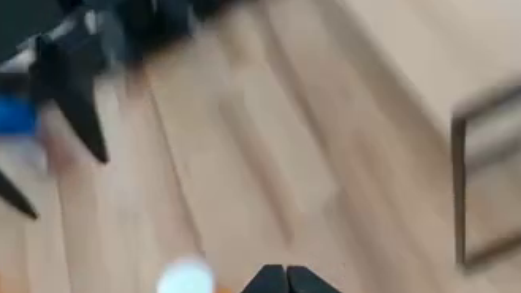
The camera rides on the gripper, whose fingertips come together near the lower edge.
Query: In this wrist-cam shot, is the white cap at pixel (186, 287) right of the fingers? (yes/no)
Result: No.
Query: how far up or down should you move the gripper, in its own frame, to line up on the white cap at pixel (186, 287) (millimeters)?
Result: 140 mm down.
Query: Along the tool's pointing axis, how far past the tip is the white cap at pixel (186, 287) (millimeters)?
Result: 236 mm.
